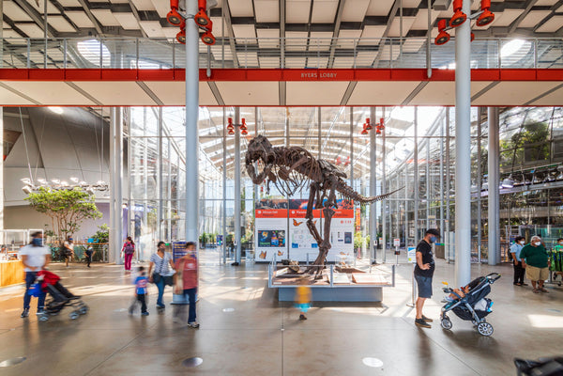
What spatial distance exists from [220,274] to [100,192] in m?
20.3

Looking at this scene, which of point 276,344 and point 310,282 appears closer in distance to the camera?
point 276,344

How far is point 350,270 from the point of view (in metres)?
9.66

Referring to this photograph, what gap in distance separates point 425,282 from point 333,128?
1249cm

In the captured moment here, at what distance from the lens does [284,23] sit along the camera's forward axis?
42.6 feet

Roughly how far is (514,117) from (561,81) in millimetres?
9530

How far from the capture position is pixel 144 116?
56.3ft

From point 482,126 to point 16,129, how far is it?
30.5 meters

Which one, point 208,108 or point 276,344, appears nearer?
point 276,344

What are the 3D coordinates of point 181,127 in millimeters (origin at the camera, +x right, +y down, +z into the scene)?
(-5416, -3280, 17375)

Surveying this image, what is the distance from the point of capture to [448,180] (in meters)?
16.8

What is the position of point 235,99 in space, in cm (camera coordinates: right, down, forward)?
(-157, -306, 1105)

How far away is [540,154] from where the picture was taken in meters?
16.2

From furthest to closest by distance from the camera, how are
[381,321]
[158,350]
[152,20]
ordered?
[152,20]
[381,321]
[158,350]

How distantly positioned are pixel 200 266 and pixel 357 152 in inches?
387

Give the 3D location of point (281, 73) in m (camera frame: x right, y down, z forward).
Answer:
(0.01, -3.30, 9.29)

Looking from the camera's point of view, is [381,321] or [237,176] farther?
[237,176]

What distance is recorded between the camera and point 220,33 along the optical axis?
1424 cm

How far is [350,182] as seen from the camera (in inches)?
667

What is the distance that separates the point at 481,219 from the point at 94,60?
2012 cm

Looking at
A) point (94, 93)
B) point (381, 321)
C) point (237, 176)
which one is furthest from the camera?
point (237, 176)

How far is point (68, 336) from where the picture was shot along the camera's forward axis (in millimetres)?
5449

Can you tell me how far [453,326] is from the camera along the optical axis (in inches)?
235
